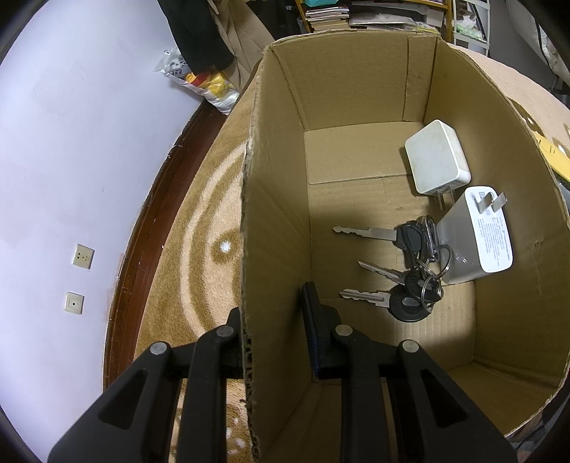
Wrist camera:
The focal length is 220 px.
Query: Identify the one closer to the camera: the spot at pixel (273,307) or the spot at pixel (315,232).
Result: The spot at pixel (273,307)
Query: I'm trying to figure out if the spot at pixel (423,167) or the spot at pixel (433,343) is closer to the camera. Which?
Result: The spot at pixel (433,343)
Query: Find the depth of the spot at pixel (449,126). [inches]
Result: 4.7 inches
